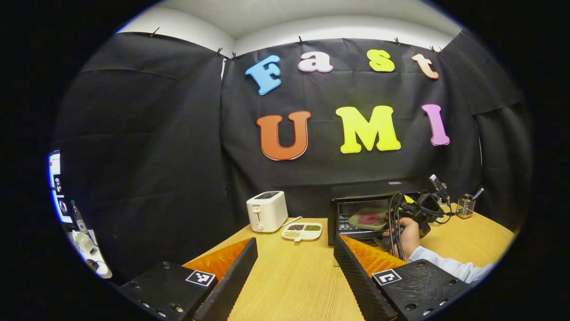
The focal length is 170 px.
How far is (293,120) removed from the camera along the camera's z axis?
0.881 metres

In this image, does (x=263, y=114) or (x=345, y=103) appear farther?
(x=263, y=114)

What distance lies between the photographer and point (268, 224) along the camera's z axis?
59.6cm

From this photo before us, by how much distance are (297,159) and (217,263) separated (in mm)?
784

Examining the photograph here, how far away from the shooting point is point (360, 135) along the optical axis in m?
0.778

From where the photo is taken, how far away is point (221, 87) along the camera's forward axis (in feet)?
3.214

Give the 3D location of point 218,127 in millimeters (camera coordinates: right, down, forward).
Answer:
(-407, -234, 923)

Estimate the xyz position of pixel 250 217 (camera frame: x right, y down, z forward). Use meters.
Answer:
(-0.141, 0.260, 0.611)

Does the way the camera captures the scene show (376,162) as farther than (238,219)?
No

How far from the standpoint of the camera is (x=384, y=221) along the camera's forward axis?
438 mm

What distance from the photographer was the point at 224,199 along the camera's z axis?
0.875 m

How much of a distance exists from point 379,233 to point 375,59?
1.153 meters

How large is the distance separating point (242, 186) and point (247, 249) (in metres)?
0.874

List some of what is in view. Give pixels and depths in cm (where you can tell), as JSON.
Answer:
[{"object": "wire holder", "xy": [464, 206]}, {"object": "black electric oven", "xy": [368, 206]}, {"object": "white toaster", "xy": [267, 211], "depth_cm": 59.2}, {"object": "small divided dish", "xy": [302, 232], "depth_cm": 55.9}]

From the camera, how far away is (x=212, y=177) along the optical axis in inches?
32.93

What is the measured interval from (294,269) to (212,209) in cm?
61.6

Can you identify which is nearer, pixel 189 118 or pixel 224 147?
pixel 189 118

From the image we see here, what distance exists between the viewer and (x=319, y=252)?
0.421 meters
